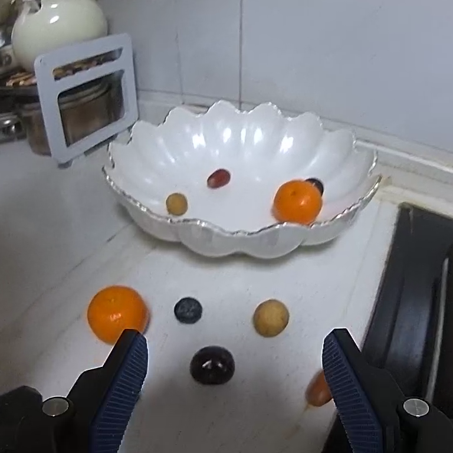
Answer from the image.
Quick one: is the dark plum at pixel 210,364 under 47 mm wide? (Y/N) Y.
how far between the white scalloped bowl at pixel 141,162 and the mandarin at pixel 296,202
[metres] 0.184 m.
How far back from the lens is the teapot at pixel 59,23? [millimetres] 415 mm.
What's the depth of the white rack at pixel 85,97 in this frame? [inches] 19.1 in.
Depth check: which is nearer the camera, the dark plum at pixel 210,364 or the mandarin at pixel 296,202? The dark plum.
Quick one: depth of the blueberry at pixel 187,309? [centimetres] 27.0 cm.
